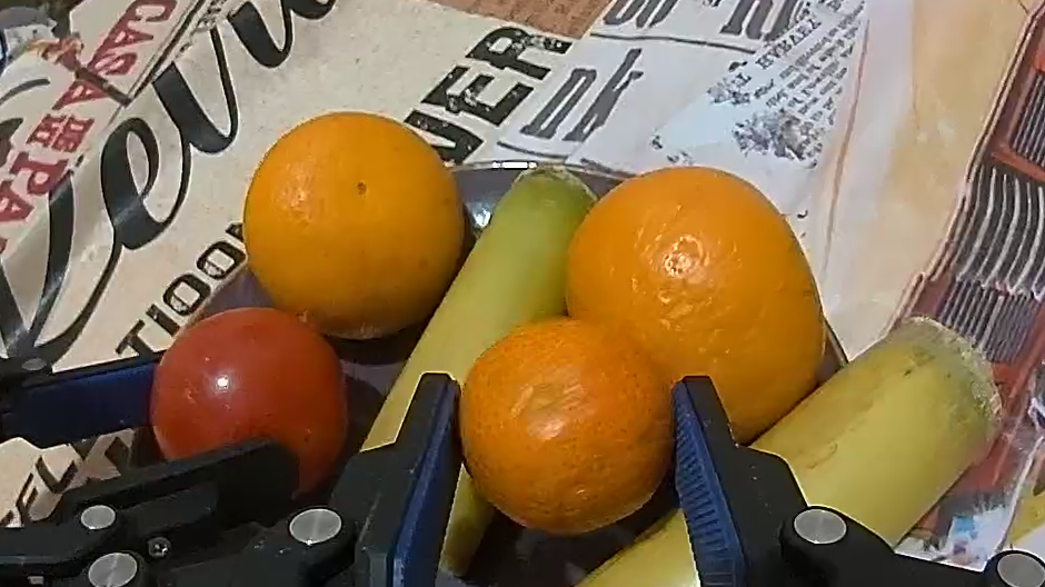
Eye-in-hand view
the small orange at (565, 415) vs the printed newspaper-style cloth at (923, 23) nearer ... small orange
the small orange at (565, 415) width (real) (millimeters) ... 33
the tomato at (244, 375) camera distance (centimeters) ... 14.0
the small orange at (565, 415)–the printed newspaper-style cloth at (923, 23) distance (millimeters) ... 232
